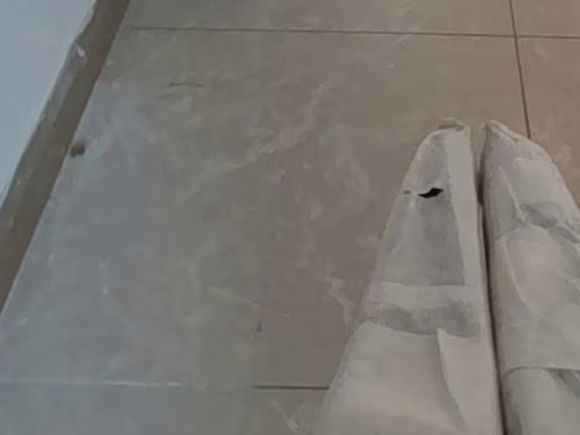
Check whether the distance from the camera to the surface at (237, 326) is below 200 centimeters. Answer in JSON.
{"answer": true}
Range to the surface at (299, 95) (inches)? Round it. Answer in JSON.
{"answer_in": 46}
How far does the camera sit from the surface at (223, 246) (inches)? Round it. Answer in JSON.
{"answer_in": 39}
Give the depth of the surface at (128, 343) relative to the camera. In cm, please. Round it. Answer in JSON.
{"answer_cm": 92}
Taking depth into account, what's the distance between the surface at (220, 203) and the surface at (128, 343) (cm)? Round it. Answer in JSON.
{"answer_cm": 22}
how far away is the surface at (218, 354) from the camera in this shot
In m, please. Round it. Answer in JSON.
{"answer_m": 0.90}
